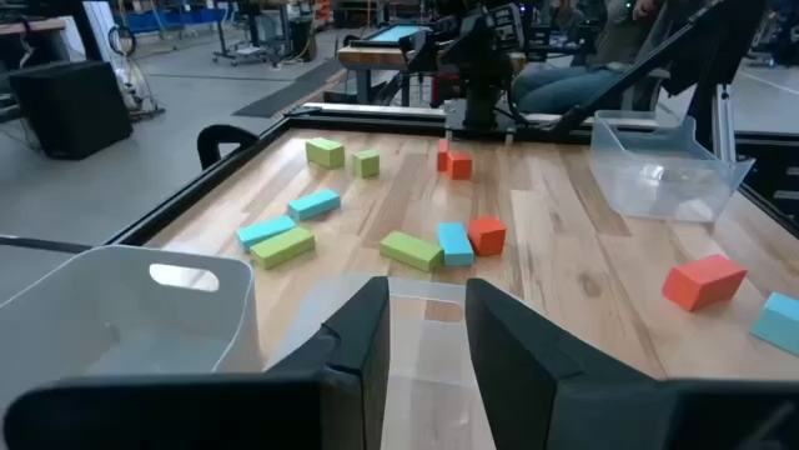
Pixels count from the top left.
After a quarter turn to the left, which edge would the red-orange block near 703,281 be closer to, the top or bottom?
top
To approach the green block near 406,249 from the side facing the red-orange block near 703,281, do I come in from the right or left, in the camera view?
right
